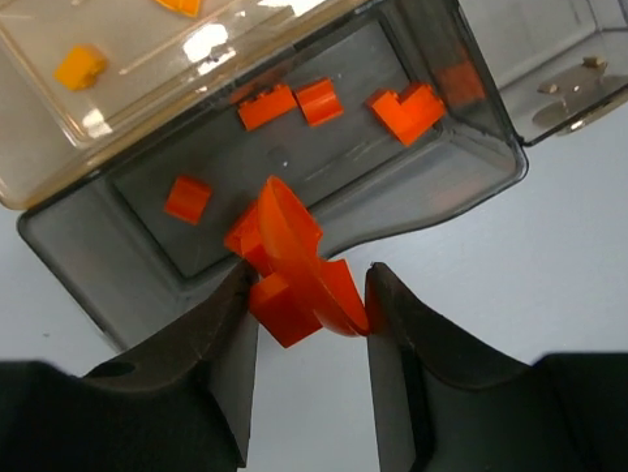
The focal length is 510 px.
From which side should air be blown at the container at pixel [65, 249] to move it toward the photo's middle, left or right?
left
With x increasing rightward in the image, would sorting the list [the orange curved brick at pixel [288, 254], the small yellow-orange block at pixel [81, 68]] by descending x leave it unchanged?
yes
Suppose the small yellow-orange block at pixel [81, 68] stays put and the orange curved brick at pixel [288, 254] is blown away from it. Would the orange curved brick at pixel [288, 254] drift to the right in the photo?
yes
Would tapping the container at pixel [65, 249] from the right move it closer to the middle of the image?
no
